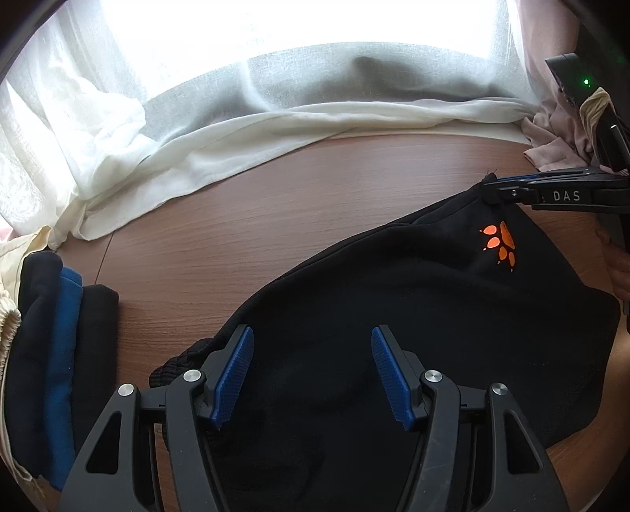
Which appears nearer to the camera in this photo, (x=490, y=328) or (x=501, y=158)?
(x=490, y=328)

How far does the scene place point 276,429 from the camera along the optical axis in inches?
4.96

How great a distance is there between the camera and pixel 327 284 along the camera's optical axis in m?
0.16

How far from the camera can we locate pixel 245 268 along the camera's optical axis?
180 millimetres

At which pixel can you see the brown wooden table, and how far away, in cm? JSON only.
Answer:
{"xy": [276, 221], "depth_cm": 19.9}

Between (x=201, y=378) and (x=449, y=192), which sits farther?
(x=449, y=192)

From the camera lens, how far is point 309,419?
12.7cm

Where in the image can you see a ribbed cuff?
(173, 368)

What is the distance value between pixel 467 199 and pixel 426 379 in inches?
6.57

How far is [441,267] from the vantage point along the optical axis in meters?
0.16

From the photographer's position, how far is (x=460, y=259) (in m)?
0.16

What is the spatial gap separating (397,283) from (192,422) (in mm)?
142

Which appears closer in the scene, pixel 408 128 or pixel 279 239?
pixel 279 239

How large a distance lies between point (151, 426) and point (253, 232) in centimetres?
16.2

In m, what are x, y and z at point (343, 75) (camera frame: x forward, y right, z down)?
(0.251, 0.040, -0.257)

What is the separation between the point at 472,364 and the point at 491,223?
0.389ft

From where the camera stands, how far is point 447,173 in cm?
20.4

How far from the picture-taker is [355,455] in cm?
11.3

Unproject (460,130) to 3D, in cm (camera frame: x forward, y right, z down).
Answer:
(24.3, 19.5, -18.2)
